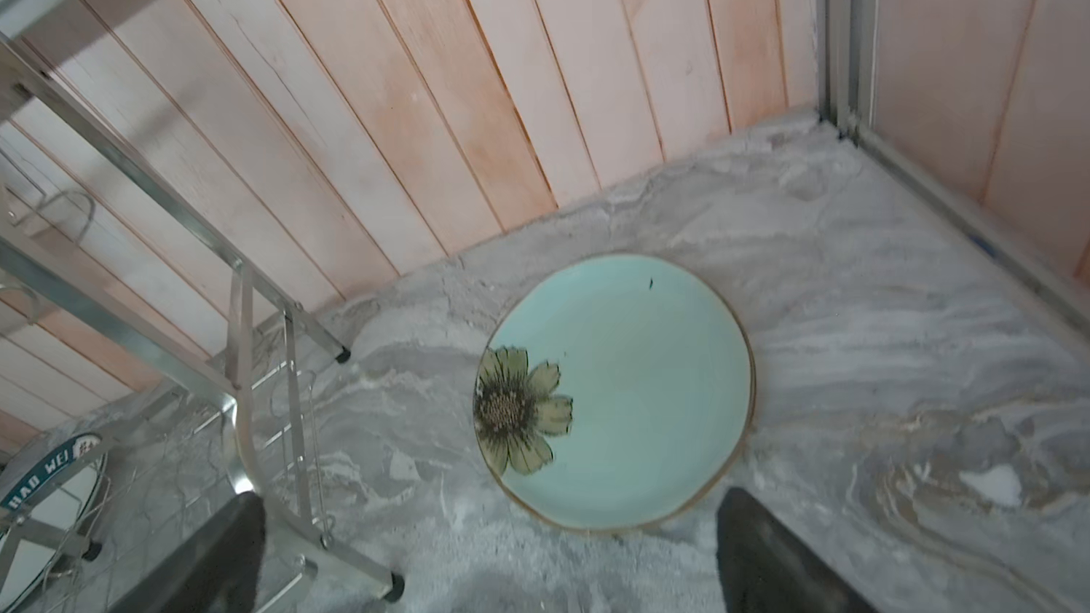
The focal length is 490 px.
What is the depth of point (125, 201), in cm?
51.6
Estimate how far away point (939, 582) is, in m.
0.23
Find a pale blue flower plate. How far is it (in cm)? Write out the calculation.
Location: (625, 392)
Edges: (512, 498), (716, 293)
Span in pixels = √((716 − 512)² + (498 − 293)²) = 289 px
True span ≈ 19.9 cm
Depth = focal length × true span ÷ span in pixels = 490 × 19.9 ÷ 289 = 33.7 cm
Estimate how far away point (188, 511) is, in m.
0.48
